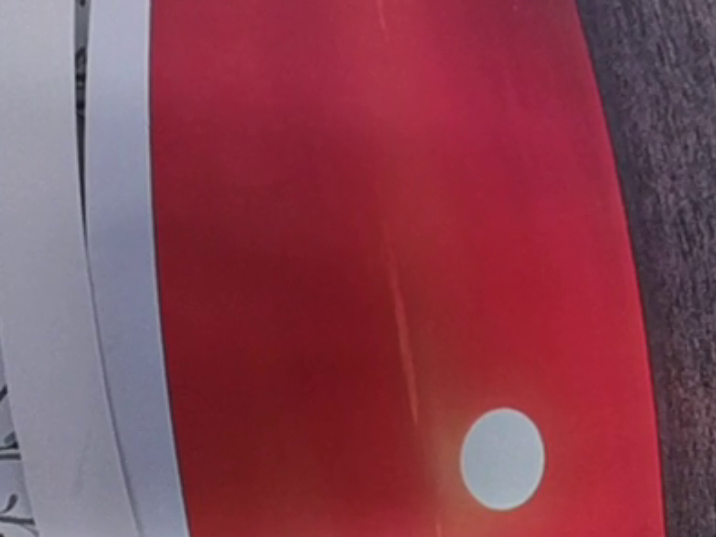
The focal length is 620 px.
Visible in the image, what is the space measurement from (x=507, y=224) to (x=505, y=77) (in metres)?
0.045

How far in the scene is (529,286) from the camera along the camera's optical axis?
161 mm

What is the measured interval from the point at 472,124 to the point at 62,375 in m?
0.126

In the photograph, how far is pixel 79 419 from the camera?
13.6 cm

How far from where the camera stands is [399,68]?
16.6 cm

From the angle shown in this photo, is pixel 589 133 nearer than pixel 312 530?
No

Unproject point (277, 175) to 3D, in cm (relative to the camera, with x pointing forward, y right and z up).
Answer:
(15.4, -2.0, 2.3)

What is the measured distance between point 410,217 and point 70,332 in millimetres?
90

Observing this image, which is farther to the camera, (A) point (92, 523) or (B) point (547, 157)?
(B) point (547, 157)

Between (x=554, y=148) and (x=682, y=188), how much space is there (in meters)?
0.048

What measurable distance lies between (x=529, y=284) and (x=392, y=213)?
0.041m

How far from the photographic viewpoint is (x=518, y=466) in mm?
151

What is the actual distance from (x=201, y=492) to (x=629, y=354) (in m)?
0.121

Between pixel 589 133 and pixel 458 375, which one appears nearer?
pixel 458 375

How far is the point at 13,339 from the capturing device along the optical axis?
0.137m

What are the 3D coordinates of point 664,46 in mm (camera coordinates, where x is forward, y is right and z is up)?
(189, 105, 79)

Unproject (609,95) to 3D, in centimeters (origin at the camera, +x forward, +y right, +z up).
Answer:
(17.9, 7.8, 5.5)

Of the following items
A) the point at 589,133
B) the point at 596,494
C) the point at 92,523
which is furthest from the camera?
the point at 589,133

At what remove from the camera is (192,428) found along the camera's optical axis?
0.139m

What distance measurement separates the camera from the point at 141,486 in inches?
5.30

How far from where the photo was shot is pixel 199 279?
0.146 meters

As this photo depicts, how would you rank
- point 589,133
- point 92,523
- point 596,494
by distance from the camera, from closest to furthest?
point 92,523, point 596,494, point 589,133

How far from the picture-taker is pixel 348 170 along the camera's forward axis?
0.517ft
